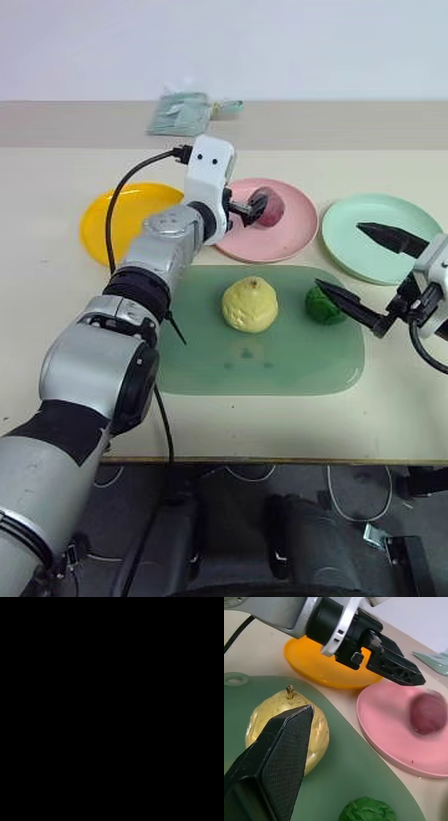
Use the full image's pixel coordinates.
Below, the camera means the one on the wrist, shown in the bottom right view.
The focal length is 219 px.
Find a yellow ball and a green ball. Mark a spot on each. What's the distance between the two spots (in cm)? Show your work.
Yellow ball: pixel (318, 738), depth: about 18.6 cm
Green ball: pixel (367, 815), depth: about 15.5 cm
Gap across the image: about 6.5 cm
Depth gap = 18.6 - 15.5 = 3.1 cm
Distance = sqrt(gap across the image^2 + depth gap^2) = sqrt(6.5^2 + 3.1^2) = 7.2 cm
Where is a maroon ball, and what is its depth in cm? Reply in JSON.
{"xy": [429, 712], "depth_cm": 34.1}
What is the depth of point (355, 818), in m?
0.153
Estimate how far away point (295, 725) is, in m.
0.079
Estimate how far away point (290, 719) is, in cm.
7.5
